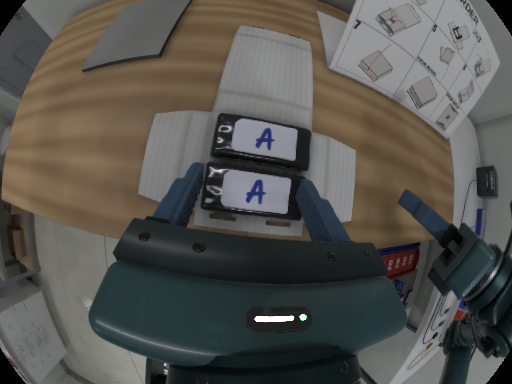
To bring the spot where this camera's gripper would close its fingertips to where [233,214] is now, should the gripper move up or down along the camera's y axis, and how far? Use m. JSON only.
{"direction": "down", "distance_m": 0.033}

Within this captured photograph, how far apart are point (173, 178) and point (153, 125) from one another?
69mm

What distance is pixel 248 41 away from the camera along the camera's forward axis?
196mm

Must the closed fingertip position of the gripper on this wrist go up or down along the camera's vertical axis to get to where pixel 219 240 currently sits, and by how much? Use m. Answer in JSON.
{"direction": "down", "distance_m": 0.027}

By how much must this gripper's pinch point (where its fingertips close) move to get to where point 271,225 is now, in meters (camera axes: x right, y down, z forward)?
(0.020, 0.046, 0.040)

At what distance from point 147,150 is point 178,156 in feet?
0.129

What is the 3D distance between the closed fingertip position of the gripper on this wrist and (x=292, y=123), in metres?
0.098

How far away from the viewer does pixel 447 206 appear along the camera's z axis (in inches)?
10.60

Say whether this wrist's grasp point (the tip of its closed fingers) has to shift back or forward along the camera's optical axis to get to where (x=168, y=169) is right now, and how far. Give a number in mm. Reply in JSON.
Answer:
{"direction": "forward", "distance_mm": 24}

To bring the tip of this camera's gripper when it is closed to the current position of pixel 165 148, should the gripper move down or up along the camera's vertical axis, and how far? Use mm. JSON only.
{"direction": "up", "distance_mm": 38}

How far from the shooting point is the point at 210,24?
191mm

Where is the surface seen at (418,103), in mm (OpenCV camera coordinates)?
(326, -178, 226)

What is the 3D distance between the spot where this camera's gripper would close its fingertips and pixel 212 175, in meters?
0.042

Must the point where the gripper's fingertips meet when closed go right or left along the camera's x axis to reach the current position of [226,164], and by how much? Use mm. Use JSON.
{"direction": "left", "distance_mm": 26}

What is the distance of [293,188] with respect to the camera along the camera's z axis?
0.180m

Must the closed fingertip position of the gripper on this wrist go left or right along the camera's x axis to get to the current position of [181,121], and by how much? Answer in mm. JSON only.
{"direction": "left", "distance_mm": 80}

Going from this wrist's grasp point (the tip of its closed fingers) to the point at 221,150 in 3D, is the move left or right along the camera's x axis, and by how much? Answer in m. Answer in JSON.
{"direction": "left", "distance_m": 0.030}

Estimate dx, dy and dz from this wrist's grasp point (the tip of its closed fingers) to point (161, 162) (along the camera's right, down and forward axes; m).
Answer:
(-0.099, -0.022, 0.022)

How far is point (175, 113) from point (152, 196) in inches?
3.80

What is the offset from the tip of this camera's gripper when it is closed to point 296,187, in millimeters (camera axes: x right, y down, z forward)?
(44, 5, 28)
